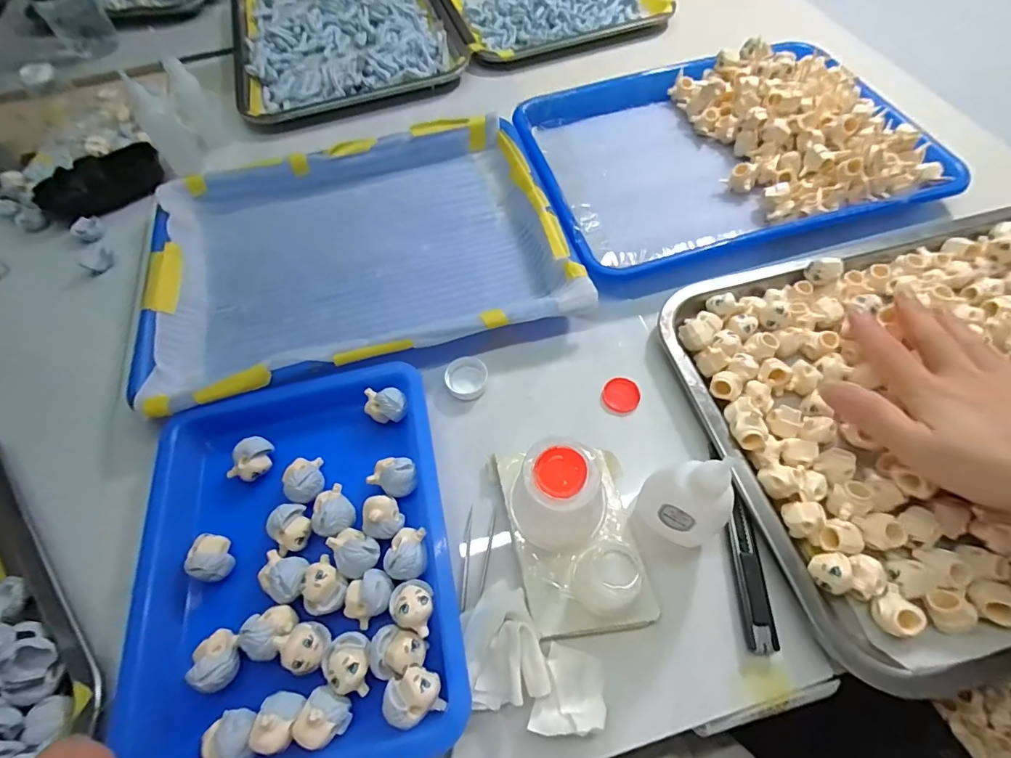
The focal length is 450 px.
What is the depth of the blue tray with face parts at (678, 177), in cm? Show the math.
Edge pixels: (574, 249), (955, 154)
Real size ~ 35.7 cm
Apparent size = sqrt((955 - 574)**2 + (249 - 154)**2) = 393 px
Depth = focal length * real size / apparent size = 450 * 35.7 / 393 = 40.9 cm
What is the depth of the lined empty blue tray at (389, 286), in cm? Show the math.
Edge pixels: (128, 390), (587, 272)
Real size ~ 40.0 cm
Apparent size = sqrt((587 - 128)**2 + (390 - 272)**2) = 474 px
Depth = focal length * real size / apparent size = 450 * 40.0 / 474 = 38.0 cm
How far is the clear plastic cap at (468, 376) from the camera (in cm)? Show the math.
Edge pixels: (466, 356), (466, 401)
Real size ~ 3.3 cm
Apparent size = 401 - 356 = 45 px
Depth = focal length * real size / apparent size = 450 * 3.3 / 45 = 33.0 cm
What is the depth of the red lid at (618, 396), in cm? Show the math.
Edge pixels: (601, 396), (640, 396)
Real size ~ 2.8 cm
Apparent size = 640 - 601 = 39 px
Depth = focal length * real size / apparent size = 450 * 2.8 / 39 = 32.3 cm
